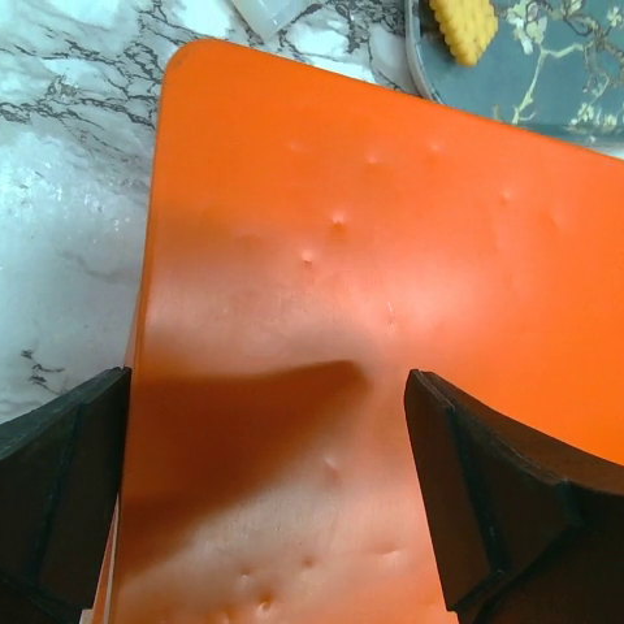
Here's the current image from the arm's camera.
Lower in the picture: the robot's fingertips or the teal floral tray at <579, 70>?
The robot's fingertips
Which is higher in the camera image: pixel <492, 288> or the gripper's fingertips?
Pixel <492, 288>
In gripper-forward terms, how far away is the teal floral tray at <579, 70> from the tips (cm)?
About 18.6cm
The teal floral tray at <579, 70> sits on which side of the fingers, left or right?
Right
